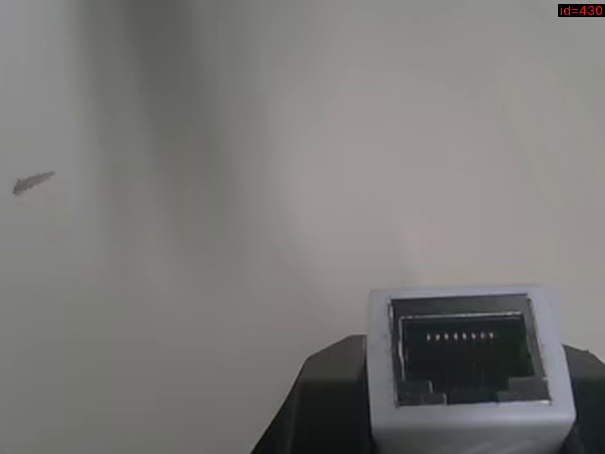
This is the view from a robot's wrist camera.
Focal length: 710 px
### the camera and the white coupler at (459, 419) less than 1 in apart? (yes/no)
No.

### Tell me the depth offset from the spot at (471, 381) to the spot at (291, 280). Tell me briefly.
1.7 in more distance.

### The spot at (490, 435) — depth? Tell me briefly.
The camera is 2.7 in from the spot at (490, 435).

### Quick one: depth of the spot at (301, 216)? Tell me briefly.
Depth: 4.8 in.

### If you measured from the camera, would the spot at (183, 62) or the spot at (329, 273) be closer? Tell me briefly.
The spot at (329, 273) is nearer.

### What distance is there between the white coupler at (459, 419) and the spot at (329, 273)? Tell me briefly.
Best guess: 2.0 in.

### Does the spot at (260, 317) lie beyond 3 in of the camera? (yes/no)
Yes.

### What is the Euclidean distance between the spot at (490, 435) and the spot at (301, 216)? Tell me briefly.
I get 2.4 in.

